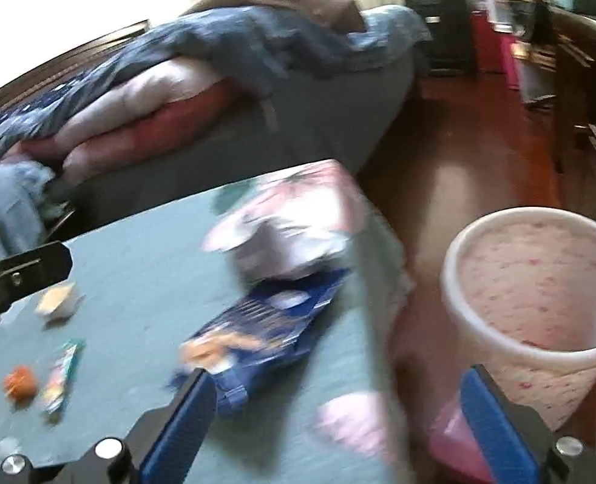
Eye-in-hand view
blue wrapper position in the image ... (x=267, y=335)
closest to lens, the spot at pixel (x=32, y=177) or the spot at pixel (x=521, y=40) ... The spot at pixel (x=32, y=177).
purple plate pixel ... No purple plate visible.
